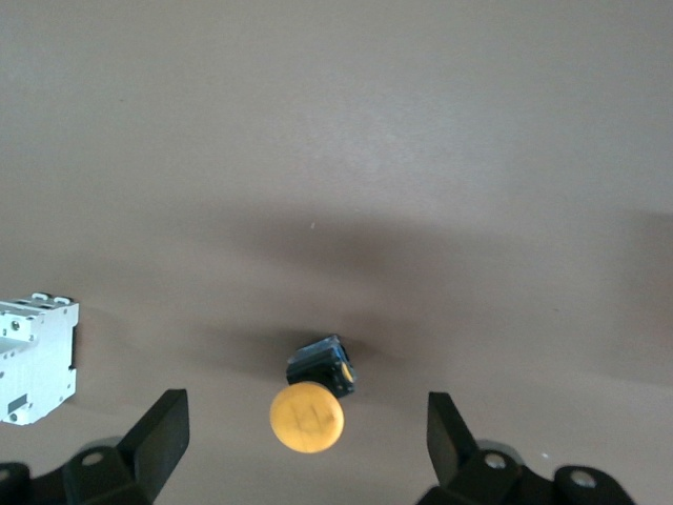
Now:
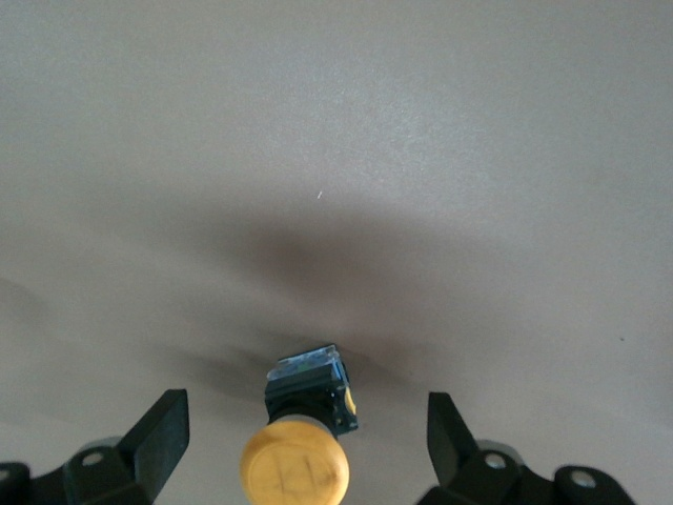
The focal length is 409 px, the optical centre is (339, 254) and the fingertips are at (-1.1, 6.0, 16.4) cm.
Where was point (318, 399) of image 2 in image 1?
[322, 371]
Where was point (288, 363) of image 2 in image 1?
[303, 351]
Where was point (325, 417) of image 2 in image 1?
[327, 382]
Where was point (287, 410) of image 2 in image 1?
[300, 379]
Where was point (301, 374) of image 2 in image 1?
[310, 357]
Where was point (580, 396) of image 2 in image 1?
[536, 360]
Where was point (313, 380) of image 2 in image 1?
[318, 359]
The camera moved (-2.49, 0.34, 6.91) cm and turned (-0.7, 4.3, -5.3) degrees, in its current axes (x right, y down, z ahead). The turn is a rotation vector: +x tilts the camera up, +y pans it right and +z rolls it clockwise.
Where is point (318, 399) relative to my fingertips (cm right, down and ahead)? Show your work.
Same point in image 1: (322, 371)
Lens distortion: small
Corrected for the turn = (322, 371) rotated by (0.7, -4.3, 5.3) degrees = (281, 363)
Parallax in x = 281 − 318 = -37 px
Pixels from centre = 281 − 339 = -58 px
Depth = (focal length × move right − pixels from centre × move ahead) / parallax = (409 × (-2.49) − (-58) × 6.91) / (-37) = (-1018.41 − (-400.78)) / (-37) = -617.63 / (-37) = 16.7 cm
Right of the camera = (x − centre x) × depth / focal length = (318 − 339) × 16.7 / 409 = -0.9 cm
Down from the camera = (y − centre y) × depth / focal length = (399 − 254) × 16.7 / 409 = 5.9 cm
Offset = (right, down, depth) − fingertips = (-0.9, 5.9, 16.7) − (-1.1, 6.0, 16.4) = (0.2, -0.1, 0.3) cm
If I closed now, would that point be between the fingertips? yes
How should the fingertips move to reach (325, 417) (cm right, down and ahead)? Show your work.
Same point in image 1: (327, 382)
Lens distortion: small
Corrected for the turn = (327, 382) rotated by (0.7, -4.3, 5.3) degrees = (285, 374)
Parallax in y = 374 − 417 = -43 px
Pixels from centre = 374 − 254 = 120 px
Depth = (focal length × move down − pixels from centre × move ahead) / parallax = (409 × 0.34 − 120 × 6.91) / (-43) = (139.06 − 829.2) / (-43) = -690.14 / (-43) = 16.0 cm
Right of the camera = (x − centre x) × depth / focal length = (325 − 339) × 16.0 / 409 = -0.5 cm
Down from the camera = (y − centre y) × depth / focal length = (417 − 254) × 16.0 / 409 = 6.4 cm
Offset = (right, down, depth) − fingertips = (-0.5, 6.4, 16.0) − (-1.1, 6.0, 16.4) = (0.6, 0.4, -0.4) cm
If I closed now, would that point be between the fingertips? yes
